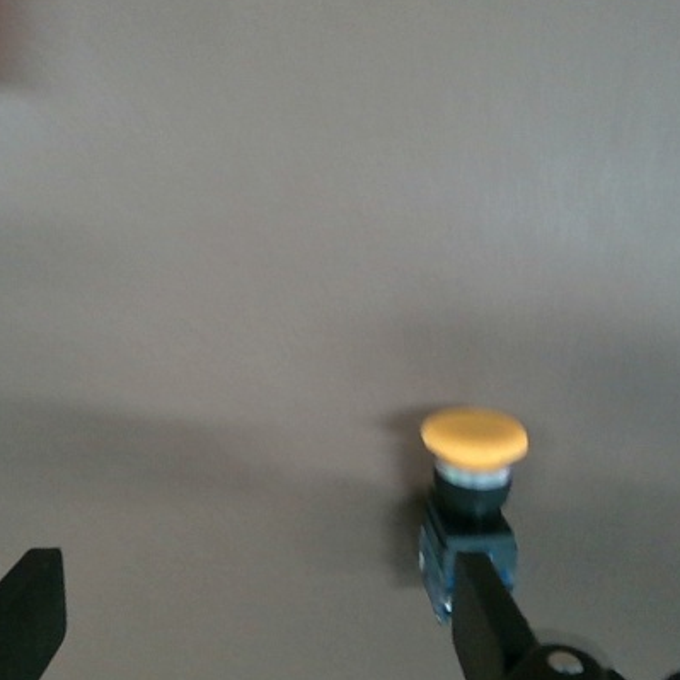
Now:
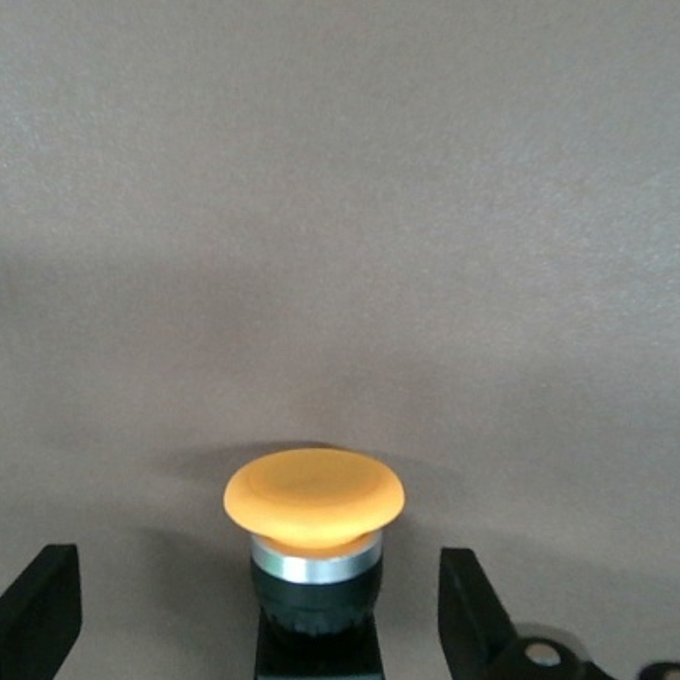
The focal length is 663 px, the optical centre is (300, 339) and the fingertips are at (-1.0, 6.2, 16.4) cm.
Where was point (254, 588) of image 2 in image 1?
[437, 489]
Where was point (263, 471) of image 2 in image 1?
[440, 420]
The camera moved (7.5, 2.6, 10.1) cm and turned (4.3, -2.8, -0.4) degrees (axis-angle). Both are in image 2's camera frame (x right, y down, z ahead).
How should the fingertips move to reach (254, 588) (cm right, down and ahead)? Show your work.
In image 1: (437, 489)
Lens distortion: small
Corrected for the turn = (437, 489) rotated by (-4.3, 2.8, 0.4) degrees = (473, 545)
Shift in x = 473 - 254 = 219 px
Pixels from centre = 473 - 300 = 173 px
Depth = (focal length * move right - pixels from centre * move ahead) / shift = (663 * 7.5 - 173 * 10.1) / 219 = (4972.5 - 1747.3) / 219 = 3225.2 / 219 = 14.7 cm
Right of the camera = (x - centre x) * depth / focal length = (254 - 300) * 14.7 / 663 = -1.0 cm
Down from the camera = (y - centre y) * depth / focal length = (588 - 339) * 14.7 / 663 = 5.5 cm
Offset = (right, down, depth) - fingertips = (-1.0, 5.5, 14.7) - (-1.0, 6.2, 16.4) = (0.0, -0.7, -1.7) cm
Would the fingertips close on that exact spot? yes
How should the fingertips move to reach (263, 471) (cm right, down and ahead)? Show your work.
In image 1: (440, 420)
Lens distortion: small
Corrected for the turn = (440, 420) rotated by (-4.3, 2.8, 0.4) degrees = (475, 473)
Shift in x = 475 - 263 = 212 px
Pixels from centre = 475 - 300 = 175 px
Depth = (focal length * move right - pixels from centre * move ahead) / shift = (663 * 7.5 - 175 * 10.1) / 212 = (4972.5 - 1767.5) / 212 = 3205 / 212 = 15.1 cm
Right of the camera = (x - centre x) * depth / focal length = (263 - 300) * 15.1 / 663 = -0.8 cm
Down from the camera = (y - centre y) * depth / focal length = (471 - 339) * 15.1 / 663 = 3.0 cm
Offset = (right, down, depth) - fingertips = (-0.8, 3.0, 15.1) - (-1.0, 6.2, 16.4) = (0.2, -3.2, -1.3) cm
Would the fingertips close on that exact spot? no
